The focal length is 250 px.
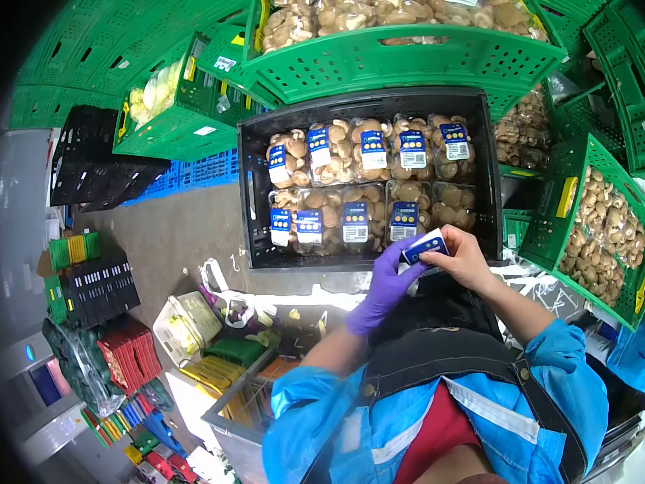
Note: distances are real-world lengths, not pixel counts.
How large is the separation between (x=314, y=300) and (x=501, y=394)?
119.5cm

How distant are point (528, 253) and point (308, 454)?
0.68m

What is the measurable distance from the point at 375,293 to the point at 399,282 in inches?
1.56

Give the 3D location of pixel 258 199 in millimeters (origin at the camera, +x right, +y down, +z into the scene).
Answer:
(-167, -111, 630)

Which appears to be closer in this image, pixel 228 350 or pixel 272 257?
pixel 272 257

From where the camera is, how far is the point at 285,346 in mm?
1421

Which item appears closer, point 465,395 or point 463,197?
point 465,395

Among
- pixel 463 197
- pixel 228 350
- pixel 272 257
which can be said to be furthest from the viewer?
pixel 228 350

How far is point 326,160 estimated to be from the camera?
0.56 metres

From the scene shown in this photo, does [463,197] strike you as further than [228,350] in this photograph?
No

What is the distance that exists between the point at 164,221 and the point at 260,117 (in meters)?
1.65

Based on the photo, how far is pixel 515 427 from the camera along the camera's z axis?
0.10 metres

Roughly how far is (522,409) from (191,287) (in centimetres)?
194.7

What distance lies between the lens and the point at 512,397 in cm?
15.9

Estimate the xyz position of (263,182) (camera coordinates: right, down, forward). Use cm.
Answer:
(-16.2, -16.2, 64.9)

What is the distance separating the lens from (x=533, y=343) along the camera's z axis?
0.25 meters

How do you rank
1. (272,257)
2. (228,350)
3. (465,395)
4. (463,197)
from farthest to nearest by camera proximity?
(228,350), (272,257), (463,197), (465,395)

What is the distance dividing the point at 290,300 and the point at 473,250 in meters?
1.22

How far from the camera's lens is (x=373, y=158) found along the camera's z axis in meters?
0.55

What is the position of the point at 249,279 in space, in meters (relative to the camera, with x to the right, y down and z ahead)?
(-0.447, 0.221, 1.457)

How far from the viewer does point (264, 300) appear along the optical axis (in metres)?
1.46

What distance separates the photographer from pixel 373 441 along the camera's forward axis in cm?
15.0

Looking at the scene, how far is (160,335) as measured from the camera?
1.65 m
